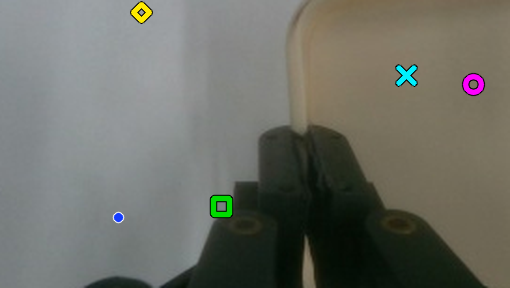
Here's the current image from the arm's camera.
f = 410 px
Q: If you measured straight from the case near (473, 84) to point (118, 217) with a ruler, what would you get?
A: 4.6 inches.
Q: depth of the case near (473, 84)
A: 4.7 inches.
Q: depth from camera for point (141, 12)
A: 5.6 inches.
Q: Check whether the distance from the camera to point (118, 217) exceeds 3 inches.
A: Yes.
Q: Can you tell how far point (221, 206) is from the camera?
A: 5.6 inches.
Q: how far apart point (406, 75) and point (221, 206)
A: 3.0 inches.
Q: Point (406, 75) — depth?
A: 5.0 inches.
